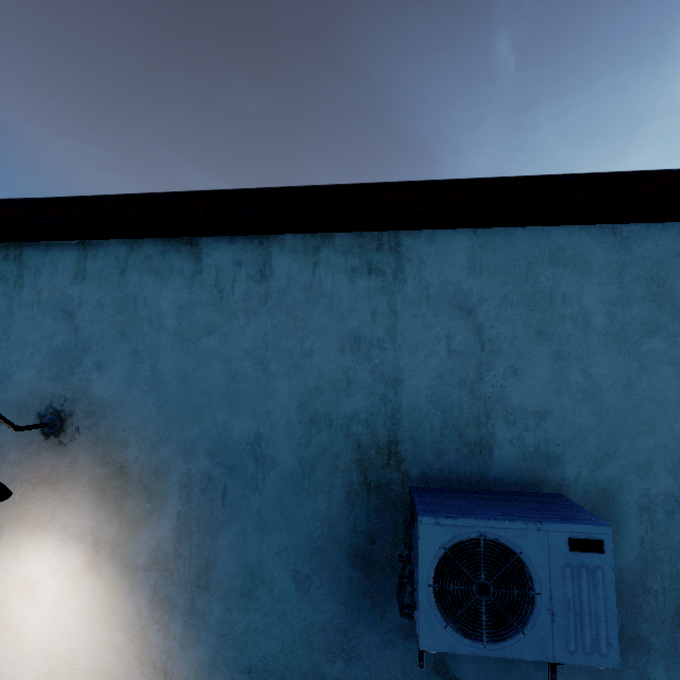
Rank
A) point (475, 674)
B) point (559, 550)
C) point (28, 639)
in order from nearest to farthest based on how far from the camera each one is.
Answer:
1. point (559, 550)
2. point (475, 674)
3. point (28, 639)

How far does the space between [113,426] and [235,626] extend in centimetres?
135

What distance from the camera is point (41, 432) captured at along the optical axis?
84.1 inches

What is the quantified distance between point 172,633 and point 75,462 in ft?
3.76

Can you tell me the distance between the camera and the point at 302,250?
2086mm

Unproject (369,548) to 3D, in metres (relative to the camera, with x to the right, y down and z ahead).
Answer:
(0.16, 1.15, 1.87)

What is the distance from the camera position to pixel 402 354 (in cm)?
196

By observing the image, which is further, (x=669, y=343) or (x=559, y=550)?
(x=669, y=343)

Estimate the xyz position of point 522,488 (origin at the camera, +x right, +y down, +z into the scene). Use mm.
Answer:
(977, 794, 1822)

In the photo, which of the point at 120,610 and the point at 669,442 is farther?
the point at 120,610

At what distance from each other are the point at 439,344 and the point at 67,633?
2.75m

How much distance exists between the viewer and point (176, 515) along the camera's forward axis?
1997 mm

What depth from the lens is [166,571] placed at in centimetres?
197

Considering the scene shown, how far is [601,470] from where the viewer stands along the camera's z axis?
1.79 meters

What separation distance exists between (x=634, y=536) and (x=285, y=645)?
1935 mm

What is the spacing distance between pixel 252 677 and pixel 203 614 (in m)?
0.42

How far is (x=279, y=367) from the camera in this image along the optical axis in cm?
203

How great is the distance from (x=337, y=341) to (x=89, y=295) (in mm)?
1643

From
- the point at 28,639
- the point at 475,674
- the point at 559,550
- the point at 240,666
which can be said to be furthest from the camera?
the point at 28,639

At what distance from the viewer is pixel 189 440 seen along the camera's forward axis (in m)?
2.04

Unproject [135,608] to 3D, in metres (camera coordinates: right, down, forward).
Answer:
(-1.18, 1.55, 1.97)

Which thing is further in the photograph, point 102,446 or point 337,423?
point 102,446

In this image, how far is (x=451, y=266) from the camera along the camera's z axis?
78.1 inches
